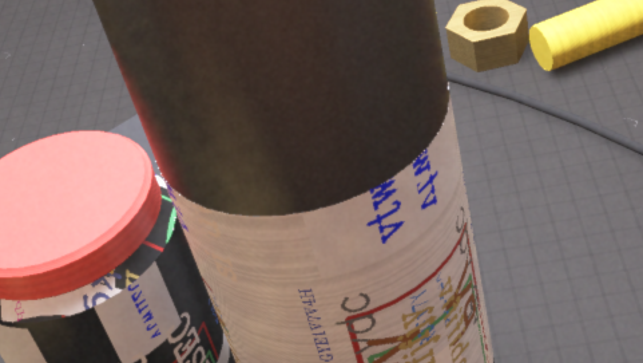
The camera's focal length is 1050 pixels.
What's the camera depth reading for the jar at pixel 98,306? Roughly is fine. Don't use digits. Thirty-four centimetres.
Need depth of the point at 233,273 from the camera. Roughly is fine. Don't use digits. Thirty centimetres.
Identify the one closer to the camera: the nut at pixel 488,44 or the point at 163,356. The point at 163,356.
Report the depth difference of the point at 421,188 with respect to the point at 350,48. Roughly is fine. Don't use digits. Four centimetres.
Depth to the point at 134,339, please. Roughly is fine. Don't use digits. Thirty-six centimetres.
